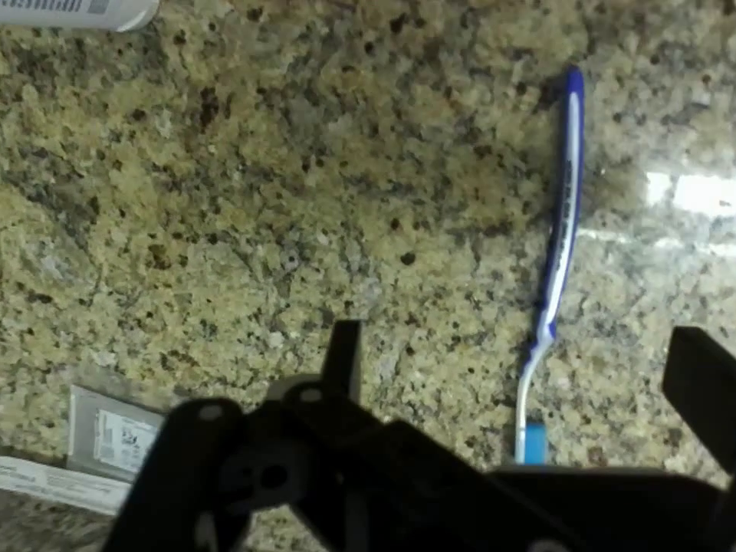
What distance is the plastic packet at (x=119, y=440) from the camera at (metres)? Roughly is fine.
0.34 metres
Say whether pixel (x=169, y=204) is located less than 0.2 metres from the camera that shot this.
no
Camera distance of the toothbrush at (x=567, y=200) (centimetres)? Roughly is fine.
22 centimetres
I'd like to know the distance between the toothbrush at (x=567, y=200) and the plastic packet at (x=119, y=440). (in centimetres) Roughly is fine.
28 centimetres
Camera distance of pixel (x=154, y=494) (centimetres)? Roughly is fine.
9 centimetres
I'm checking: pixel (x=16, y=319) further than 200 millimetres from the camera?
yes
